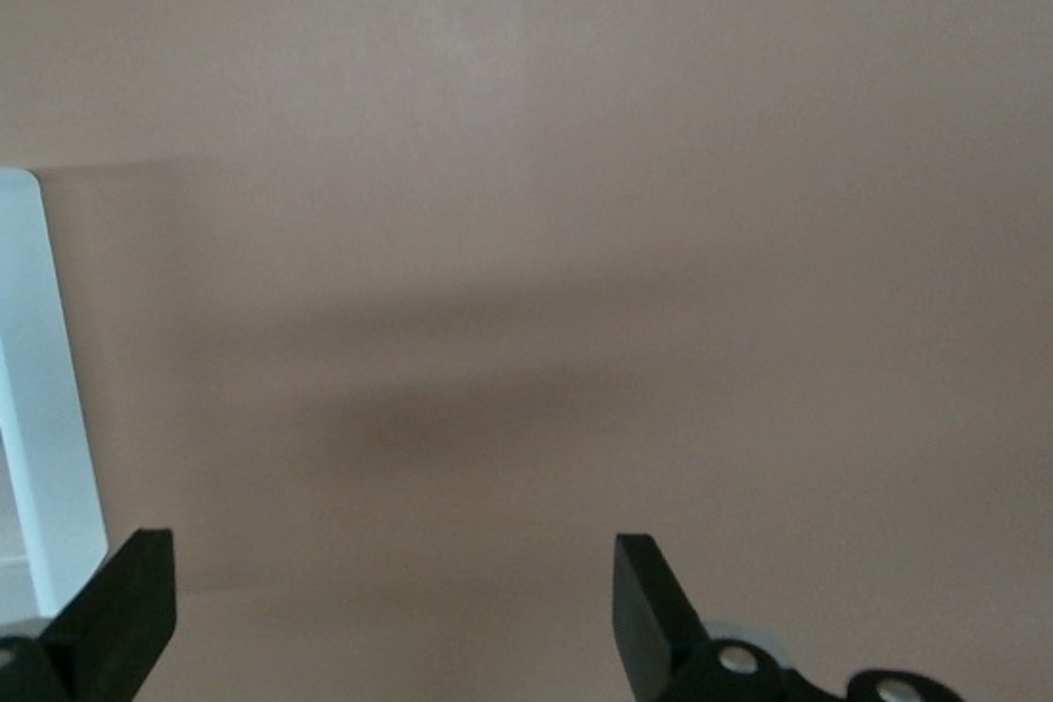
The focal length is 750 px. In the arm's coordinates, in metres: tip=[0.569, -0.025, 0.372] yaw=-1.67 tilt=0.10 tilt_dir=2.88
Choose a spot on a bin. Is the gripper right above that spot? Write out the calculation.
Bin: pixel (20, 371)
Spot straight below the gripper: (439, 252)
Offset right in the image ≈ -0.267 m
Offset up in the image ≈ -0.058 m
Image right, in the arm's axes = (cos(yaw), sin(yaw)) = (cos(-1.67), sin(-1.67)) = (-0.099, -0.995)
Image up, in the arm's axes = (-sin(yaw), cos(yaw)) = (0.995, -0.099)
Move = offset right × image right + offset up × image up = -0.267 × (-0.099, -0.995) + (-0.058) × (0.995, -0.099) = (-0.031, 0.271) m
Goal = tip + move = (0.569, -0.025) + (-0.031, 0.271) = (0.538, 0.246) m
Length of the move = √((-0.031)² + 0.271²) = 0.273 m
Lined up (within 0.02 m)? 0.273 ≥ 0.02, so no
